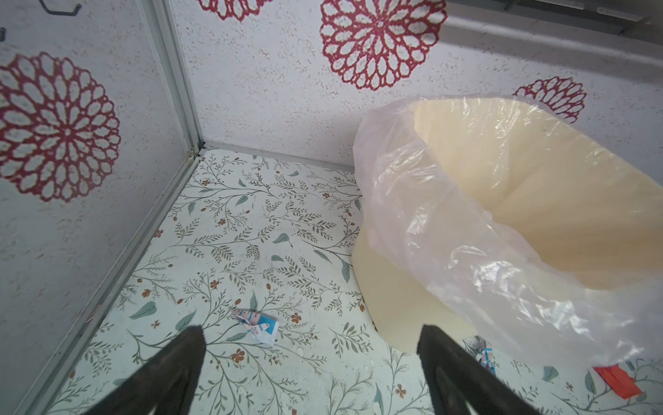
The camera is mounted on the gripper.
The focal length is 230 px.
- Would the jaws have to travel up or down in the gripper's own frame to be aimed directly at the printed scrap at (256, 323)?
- down
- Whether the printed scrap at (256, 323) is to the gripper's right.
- no
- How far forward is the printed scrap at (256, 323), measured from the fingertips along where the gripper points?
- 16.9cm
